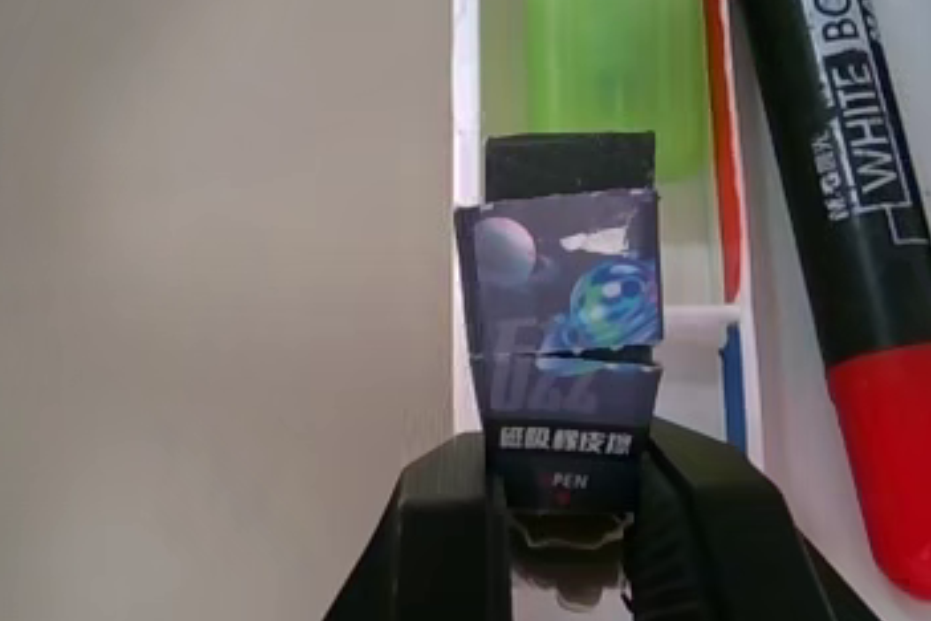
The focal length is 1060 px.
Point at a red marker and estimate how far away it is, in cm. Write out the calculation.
Location: (900, 367)
Edge pixels: (790, 205), (913, 172)
Span in pixels = √((913 - 790)² + (205 - 172)²) = 127 px
Actual span ≈ 1.7 cm
Distance = focal length × actual span / span in pixels = 1060 × 1.7 / 127 = 14.2 cm
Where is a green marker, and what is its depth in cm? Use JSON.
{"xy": [619, 59], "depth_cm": 14.8}
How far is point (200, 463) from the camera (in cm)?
15.5
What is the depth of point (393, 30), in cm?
17.1
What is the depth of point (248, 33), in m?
0.171
